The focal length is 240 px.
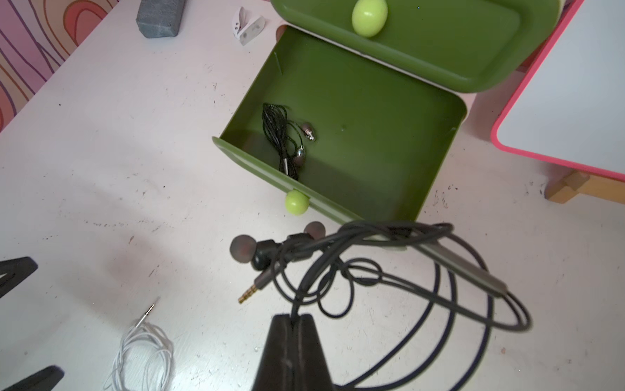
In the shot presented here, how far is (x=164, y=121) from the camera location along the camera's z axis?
1.226 ft

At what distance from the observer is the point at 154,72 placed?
1.337 feet

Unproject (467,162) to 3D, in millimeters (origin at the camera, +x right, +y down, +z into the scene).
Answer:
(216, -43, 347)

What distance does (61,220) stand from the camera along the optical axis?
0.321m

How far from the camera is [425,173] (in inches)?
9.35

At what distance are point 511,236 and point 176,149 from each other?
479 millimetres

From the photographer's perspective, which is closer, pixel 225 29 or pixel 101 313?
pixel 101 313

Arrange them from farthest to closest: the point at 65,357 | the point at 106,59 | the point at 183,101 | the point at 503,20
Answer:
the point at 106,59
the point at 183,101
the point at 65,357
the point at 503,20

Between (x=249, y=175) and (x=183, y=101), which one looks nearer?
(x=249, y=175)

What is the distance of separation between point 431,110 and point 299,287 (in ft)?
0.809

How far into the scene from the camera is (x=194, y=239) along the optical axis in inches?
12.31

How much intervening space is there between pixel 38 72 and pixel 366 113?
24.90 inches

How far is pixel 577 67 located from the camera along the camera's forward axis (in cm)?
23.7

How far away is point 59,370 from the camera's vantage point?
0.161 metres

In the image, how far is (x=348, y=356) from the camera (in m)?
0.271

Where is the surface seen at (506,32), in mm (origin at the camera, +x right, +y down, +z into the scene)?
(116, -91, 149)

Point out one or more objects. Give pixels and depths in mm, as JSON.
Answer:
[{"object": "pulled-out dark-green drawer", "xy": [366, 141], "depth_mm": 266}, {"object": "round light-green knob", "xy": [369, 14], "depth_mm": 163}]

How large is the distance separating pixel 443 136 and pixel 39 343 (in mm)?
517
